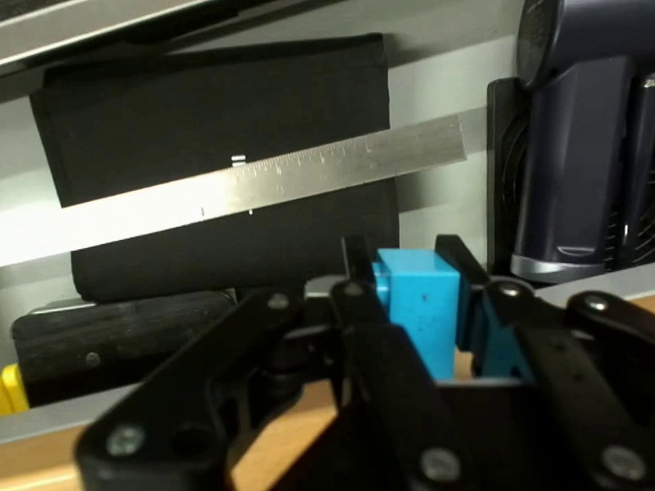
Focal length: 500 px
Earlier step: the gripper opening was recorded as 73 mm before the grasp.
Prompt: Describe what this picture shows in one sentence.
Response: A black gripper holds a light blue block in front of an open drawer containing a metal ruler, a flat black case and other dark objects.

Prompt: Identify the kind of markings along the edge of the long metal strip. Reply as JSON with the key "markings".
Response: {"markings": "ruler graduation lines"}

Prompt: I want to know how far the blue building block located at (x=425, y=314) is from the camera.
Response: 14.2 cm.

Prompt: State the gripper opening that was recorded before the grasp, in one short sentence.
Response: The recorded gripper opening was 73 mm.

Prompt: Judging by depth only, is the spot at (x=282, y=444) nearer to the viewer than the black case located at (x=216, y=106)?
Response: Yes.

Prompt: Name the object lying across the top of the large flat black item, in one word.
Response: Ruler

